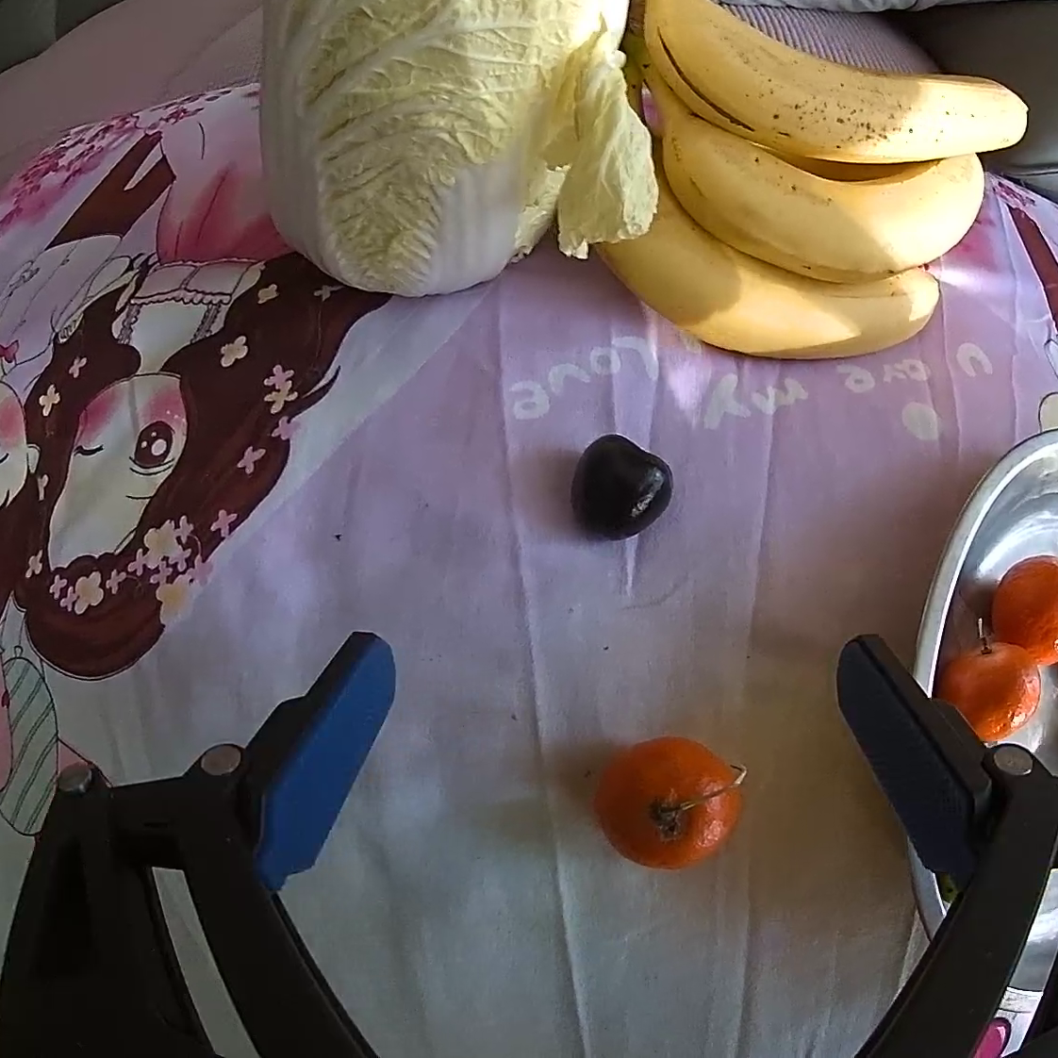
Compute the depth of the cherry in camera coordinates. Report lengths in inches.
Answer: 6.5
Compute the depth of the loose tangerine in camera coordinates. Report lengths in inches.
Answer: 4.9
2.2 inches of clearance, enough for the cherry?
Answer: yes
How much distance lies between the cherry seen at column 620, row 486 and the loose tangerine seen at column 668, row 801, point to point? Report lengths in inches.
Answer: 3.4
